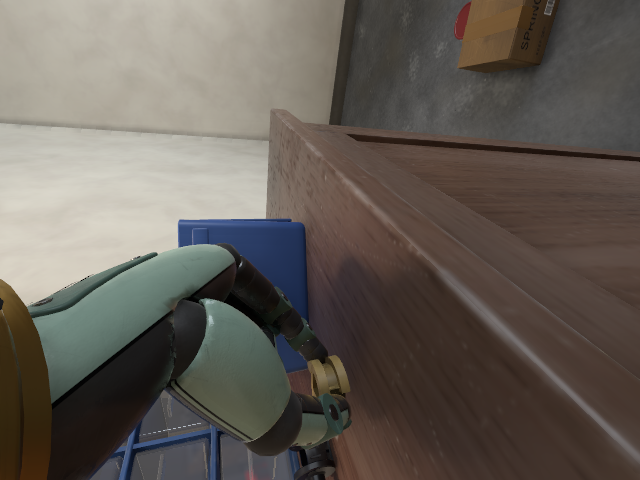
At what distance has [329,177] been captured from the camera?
0.591 ft

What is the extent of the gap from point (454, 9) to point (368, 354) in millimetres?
1457

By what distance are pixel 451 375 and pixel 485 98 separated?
3.930ft

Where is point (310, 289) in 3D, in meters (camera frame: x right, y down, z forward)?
(-0.007, 0.037, 0.228)

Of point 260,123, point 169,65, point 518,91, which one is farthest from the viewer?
point 260,123

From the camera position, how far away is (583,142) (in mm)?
758

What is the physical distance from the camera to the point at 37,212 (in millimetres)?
928

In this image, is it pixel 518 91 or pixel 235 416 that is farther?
pixel 518 91

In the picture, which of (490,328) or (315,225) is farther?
(315,225)

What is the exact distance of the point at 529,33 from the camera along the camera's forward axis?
0.81 m

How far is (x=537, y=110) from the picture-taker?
864 mm

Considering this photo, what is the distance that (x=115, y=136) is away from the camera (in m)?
1.79

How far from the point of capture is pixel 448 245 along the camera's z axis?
0.11 m

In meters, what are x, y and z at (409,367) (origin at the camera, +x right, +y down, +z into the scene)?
(0.032, 0.045, 0.107)

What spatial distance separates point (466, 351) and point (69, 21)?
236.5 centimetres

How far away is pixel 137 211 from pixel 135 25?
4.438 ft

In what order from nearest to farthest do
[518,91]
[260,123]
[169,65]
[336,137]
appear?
[336,137]
[518,91]
[169,65]
[260,123]

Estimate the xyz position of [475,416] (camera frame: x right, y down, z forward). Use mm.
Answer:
(40, 46, 79)

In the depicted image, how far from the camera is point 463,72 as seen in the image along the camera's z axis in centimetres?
112.0

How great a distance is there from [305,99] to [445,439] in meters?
2.29

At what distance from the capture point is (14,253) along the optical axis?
74.5 centimetres

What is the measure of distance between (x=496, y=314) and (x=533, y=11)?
1.06 m

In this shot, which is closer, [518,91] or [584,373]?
[584,373]
